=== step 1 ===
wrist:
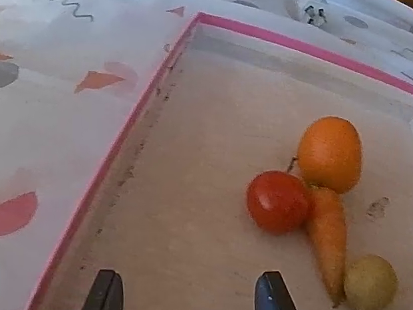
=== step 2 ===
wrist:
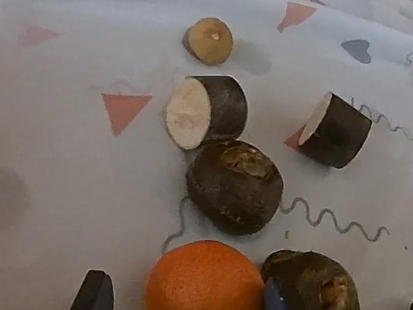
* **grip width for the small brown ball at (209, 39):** 0.029 m
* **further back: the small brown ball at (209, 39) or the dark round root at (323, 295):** the small brown ball
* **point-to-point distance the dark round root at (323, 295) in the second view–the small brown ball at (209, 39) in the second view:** 0.152 m
